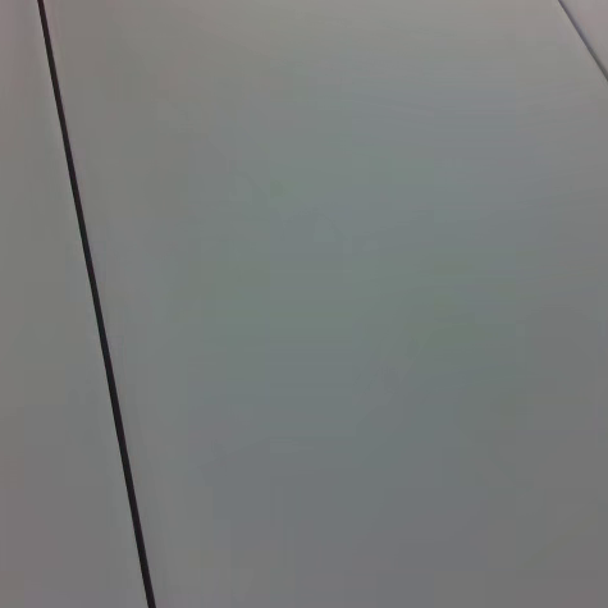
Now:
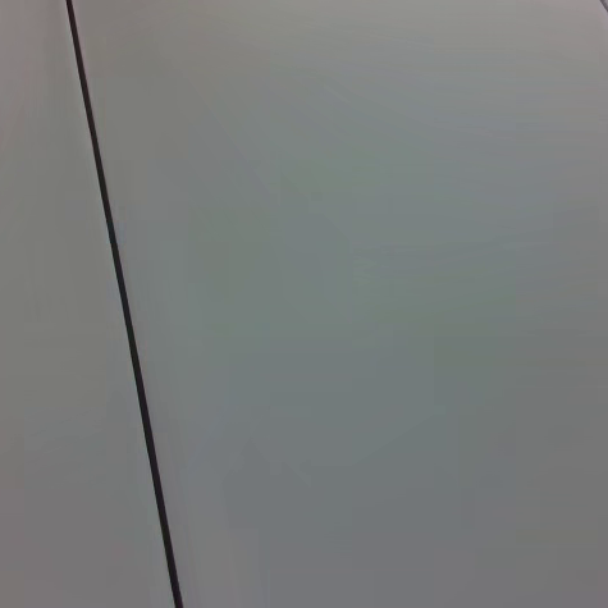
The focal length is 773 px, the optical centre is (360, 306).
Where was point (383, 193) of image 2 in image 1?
[346, 188]
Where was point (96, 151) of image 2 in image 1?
[67, 144]
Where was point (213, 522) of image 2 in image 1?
[180, 501]
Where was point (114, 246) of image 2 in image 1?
[84, 237]
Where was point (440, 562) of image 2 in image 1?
[395, 536]
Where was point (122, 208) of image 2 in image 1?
[92, 199]
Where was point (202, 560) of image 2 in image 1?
[170, 535]
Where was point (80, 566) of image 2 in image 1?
[52, 542]
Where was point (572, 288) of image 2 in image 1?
[524, 280]
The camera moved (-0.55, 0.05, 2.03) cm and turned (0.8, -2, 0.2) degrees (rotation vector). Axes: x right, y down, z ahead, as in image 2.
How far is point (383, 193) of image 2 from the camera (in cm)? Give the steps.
Match in image 1: (346, 188)
Lens distortion: small
Corrected for the turn = (346, 188) rotated by (-0.8, 2, -0.2) degrees = (373, 199)
Shift in x = 373 − 383 = -10 px
Pixels from centre = 373 − 360 = 13 px
Depth = (focal length × move right − pixels from centre × move ahead) / shift = (773 × (-0.55) − 13 × 2.03) / (-10) = (-425.15 − 26.39) / (-10) = -451.54 / (-10) = 45.2 cm
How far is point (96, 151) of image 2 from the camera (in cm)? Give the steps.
Match in image 1: (67, 144)
Lens distortion: small
Corrected for the turn = (67, 144) rotated by (-0.8, 2, -0.2) degrees = (98, 158)
Shift in y = 158 − 151 = 7 px, too small to triangulate
Estimated depth ≈ 44.2 cm
